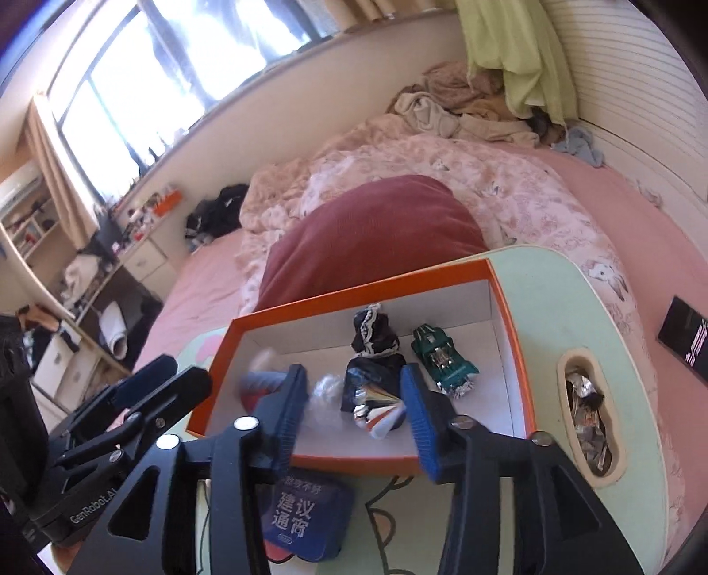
nearer the camera? the surface at <377, 202> or the dark foil wrapper seen at <375, 366>
Tell me briefly.
=> The dark foil wrapper seen at <375, 366> is closest.
Camera-to-green toy car seen at <445, 363> range, in meters? Tell me briefly.
=> Depth: 0.169 m.
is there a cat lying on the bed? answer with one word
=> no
the depth at the surface at <507, 335>, in meters? Tell me briefly.
=> It's about 0.124 m away.
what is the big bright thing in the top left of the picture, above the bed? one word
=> window
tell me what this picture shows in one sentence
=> a black gripper reaches toward an open orange-edged box holding a few small items on a pale green table, with a messy pink bed and a bright window behind it.
